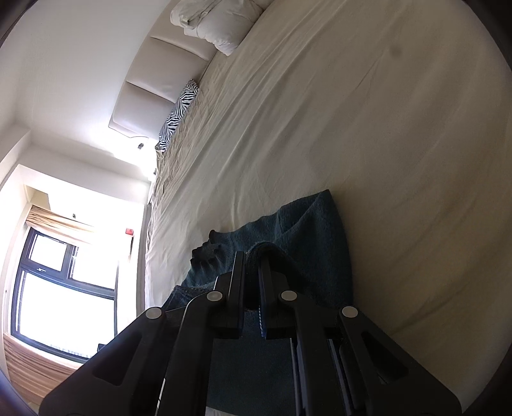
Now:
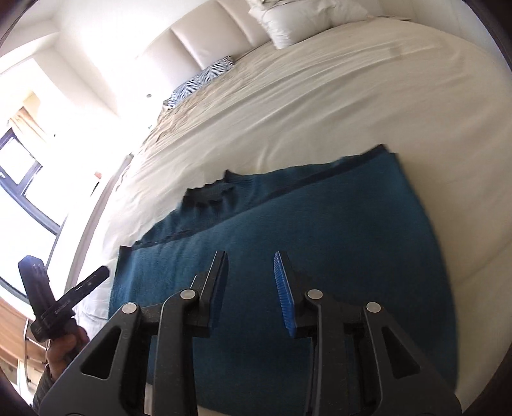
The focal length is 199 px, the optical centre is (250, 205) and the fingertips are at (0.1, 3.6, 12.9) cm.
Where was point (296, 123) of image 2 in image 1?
[251, 159]
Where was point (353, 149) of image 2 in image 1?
[296, 188]
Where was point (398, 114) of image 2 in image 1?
[333, 123]
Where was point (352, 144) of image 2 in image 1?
[294, 181]
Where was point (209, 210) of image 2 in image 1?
[210, 267]
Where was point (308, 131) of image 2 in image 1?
[261, 169]
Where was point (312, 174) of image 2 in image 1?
[263, 230]
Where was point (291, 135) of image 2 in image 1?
[249, 178]
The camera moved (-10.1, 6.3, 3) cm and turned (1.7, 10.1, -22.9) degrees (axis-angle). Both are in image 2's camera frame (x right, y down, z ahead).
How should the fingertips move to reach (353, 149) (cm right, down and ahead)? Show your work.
Match in image 1: (296, 188)
Lens distortion: too large to triangulate
Depth by eye ≈ 20.1 cm
Right of the camera ≈ 12.0 cm
Down from the camera ≈ -6.5 cm
From the fingertips = (right, down, depth) − fingertips = (12.0, -6.5, 20.1) − (0.1, 3.6, 12.9) = (11.9, -10.1, 7.2) cm
Between the fingers? no
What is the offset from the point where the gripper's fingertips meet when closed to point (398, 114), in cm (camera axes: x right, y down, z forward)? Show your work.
Match in image 1: (333, 123)
Lens distortion: too large to triangulate
Depth by eye ≈ 18.4 cm
Right of the camera ≈ 19.4 cm
Down from the camera ≈ -11.8 cm
From the fingertips = (right, down, depth) − fingertips = (19.4, -11.8, 18.4) − (0.1, 3.6, 12.9) = (19.3, -15.4, 5.5) cm
Between the fingers? no
